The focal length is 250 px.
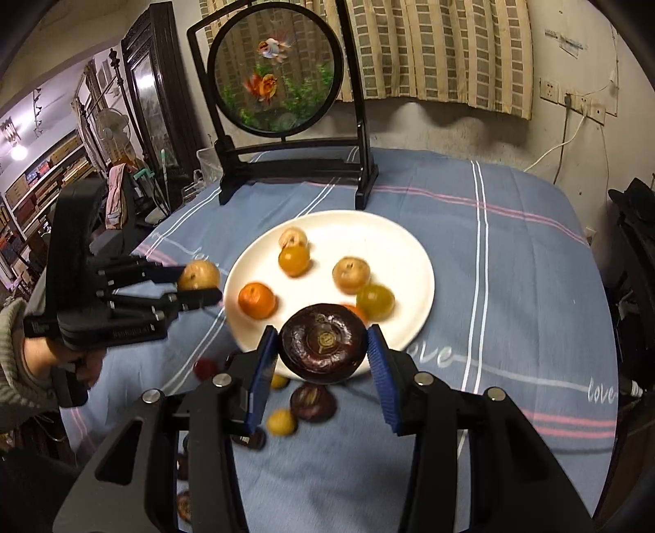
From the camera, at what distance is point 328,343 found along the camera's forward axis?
0.111 meters

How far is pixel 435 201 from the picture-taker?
396 mm

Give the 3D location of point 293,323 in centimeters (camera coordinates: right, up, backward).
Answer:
(-1.5, -2.6, -11.7)

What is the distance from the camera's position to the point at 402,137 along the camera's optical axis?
0.962 m

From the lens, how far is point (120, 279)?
17.3 centimetres

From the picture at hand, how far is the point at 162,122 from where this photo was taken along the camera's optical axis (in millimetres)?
1190

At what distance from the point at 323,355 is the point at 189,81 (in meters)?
1.816

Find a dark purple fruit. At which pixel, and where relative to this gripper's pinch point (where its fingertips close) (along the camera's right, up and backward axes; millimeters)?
(322, 347), offset (-2, 0, 20)

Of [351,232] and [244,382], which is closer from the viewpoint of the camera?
[244,382]

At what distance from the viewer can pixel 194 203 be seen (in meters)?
0.579

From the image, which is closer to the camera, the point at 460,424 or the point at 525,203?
the point at 460,424

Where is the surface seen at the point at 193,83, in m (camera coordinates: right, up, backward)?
(-0.834, 1.175, -1.121)

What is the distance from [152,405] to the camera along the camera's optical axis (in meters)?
0.054

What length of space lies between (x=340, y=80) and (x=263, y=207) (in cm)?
29.2

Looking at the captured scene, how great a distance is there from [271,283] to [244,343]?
0.109 metres

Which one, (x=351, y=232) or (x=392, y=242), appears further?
(x=351, y=232)

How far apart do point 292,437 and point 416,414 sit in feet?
0.627

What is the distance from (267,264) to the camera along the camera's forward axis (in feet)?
1.188
